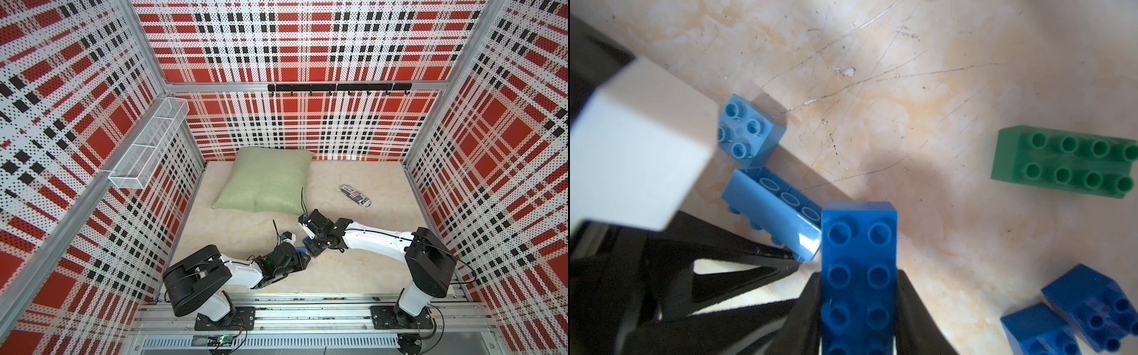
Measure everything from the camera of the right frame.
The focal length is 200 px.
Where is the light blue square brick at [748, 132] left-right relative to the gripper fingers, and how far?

66 millimetres to the left

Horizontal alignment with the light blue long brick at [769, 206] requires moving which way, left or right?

Left

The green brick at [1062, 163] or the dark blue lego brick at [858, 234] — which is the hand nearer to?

The dark blue lego brick

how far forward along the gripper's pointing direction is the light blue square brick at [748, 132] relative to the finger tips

56 millimetres

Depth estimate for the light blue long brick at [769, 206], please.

113 millimetres

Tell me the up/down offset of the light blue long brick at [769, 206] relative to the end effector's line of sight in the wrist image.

23 millimetres up

